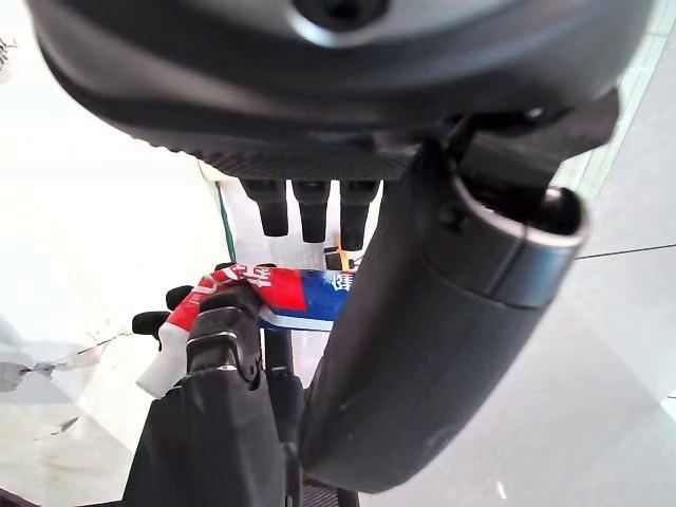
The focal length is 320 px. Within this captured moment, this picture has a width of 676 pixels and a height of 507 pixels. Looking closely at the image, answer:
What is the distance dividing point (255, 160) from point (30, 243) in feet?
0.881

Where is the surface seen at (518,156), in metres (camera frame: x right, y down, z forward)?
(0.026, -0.016, 0.047)

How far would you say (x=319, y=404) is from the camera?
9.1 centimetres

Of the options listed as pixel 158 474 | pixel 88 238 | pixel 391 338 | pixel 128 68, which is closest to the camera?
pixel 128 68

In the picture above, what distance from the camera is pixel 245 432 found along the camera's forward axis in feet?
0.351

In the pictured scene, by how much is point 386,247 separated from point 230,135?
0.112ft

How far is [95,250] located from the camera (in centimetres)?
30.0

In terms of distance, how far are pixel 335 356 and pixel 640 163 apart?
2.981 feet

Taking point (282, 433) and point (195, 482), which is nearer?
point (195, 482)

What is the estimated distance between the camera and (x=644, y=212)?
0.736 metres

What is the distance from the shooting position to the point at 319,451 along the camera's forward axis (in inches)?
3.77

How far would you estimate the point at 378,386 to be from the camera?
0.234 ft

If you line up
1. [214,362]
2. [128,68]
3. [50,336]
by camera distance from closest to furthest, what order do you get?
[128,68] → [214,362] → [50,336]

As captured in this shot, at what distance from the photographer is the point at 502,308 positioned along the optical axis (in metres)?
0.053

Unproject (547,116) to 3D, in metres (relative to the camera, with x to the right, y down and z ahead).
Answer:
(0.029, -0.021, 0.044)

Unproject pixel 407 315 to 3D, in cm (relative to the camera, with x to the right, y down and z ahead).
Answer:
(1.3, 0.9, 6.0)

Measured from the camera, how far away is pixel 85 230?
29.1 cm

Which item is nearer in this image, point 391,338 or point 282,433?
point 391,338

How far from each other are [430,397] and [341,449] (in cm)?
3.7

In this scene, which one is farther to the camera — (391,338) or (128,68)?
(391,338)

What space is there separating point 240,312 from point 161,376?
51mm

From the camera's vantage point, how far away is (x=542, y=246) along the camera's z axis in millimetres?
47

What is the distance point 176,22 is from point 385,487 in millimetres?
116
